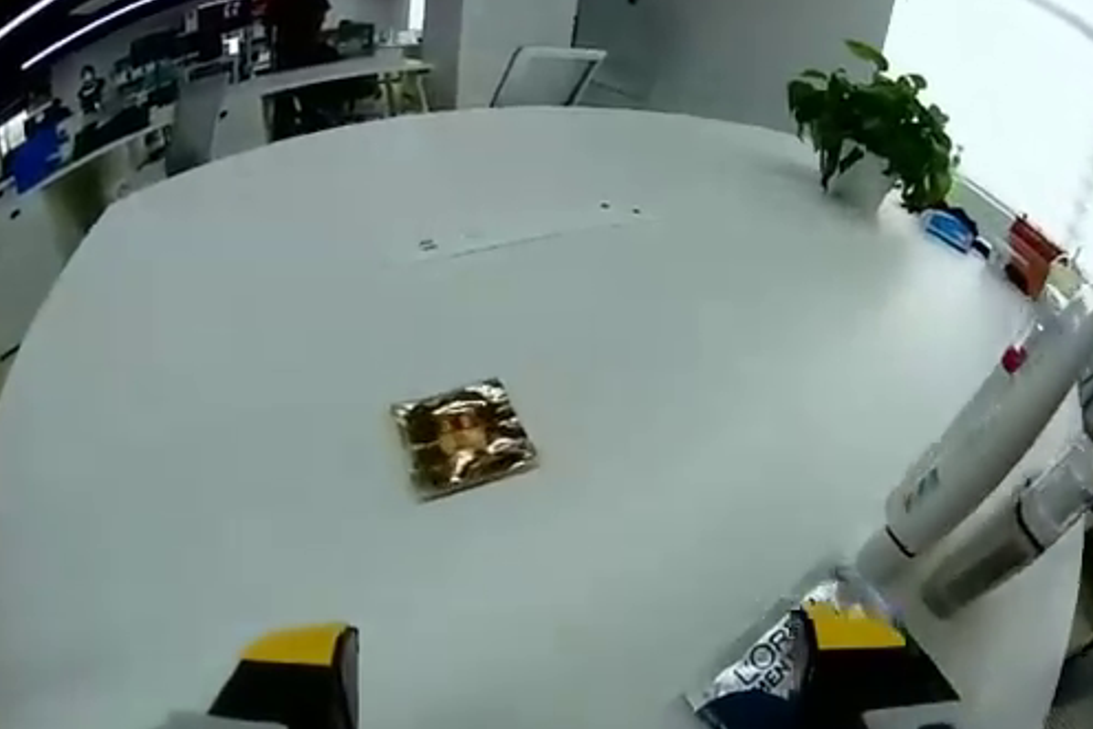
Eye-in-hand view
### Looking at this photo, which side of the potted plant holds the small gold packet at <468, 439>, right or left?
left

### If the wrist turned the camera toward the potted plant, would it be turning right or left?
right

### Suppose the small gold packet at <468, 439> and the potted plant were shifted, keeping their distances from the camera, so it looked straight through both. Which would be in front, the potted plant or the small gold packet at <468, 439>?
the small gold packet

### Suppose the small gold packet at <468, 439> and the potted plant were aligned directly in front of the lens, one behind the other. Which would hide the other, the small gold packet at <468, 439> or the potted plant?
the small gold packet

